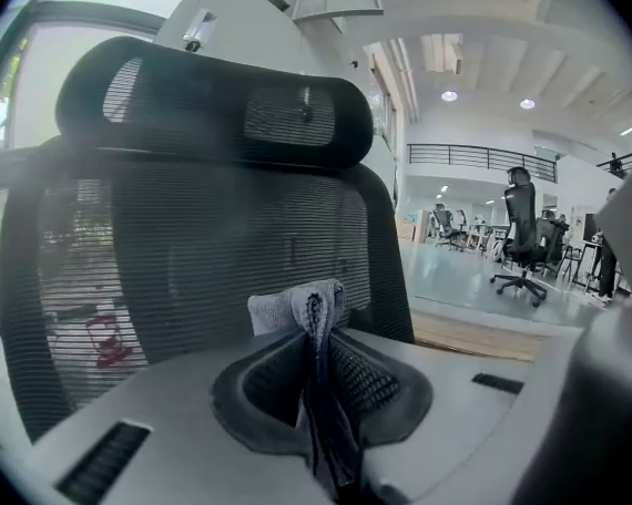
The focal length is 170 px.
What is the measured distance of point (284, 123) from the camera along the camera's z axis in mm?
172

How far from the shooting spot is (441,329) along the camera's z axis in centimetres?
96.1

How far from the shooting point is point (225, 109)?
13.5cm

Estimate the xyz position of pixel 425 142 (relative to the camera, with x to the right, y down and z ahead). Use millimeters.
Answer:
(4144, -4141, 5020)

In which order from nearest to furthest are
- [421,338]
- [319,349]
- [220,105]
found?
1. [319,349]
2. [220,105]
3. [421,338]

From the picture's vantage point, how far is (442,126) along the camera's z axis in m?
4.38

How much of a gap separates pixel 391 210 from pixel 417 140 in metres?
7.48

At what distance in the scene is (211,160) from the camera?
0.503 feet

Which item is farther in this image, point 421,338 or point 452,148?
point 452,148

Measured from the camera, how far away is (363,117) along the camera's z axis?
0.18 metres

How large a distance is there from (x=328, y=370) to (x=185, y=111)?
260mm

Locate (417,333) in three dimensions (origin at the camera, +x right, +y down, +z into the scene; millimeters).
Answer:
(659, 536, 952)

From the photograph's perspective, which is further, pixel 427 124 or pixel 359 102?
pixel 427 124

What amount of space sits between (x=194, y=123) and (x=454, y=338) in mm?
1439

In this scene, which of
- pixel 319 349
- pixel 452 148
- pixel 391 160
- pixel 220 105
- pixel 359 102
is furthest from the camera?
pixel 452 148

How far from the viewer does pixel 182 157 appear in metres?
0.14

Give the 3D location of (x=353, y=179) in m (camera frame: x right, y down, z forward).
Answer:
(0.058, -0.114, 0.248)

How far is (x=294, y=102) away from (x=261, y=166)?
0.330 ft

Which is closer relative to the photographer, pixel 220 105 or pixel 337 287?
pixel 337 287

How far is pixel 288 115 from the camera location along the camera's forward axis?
0.568 feet

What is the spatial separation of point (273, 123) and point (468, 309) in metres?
1.56

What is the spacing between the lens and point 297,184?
0.695 ft

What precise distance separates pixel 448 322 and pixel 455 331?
0.12 meters
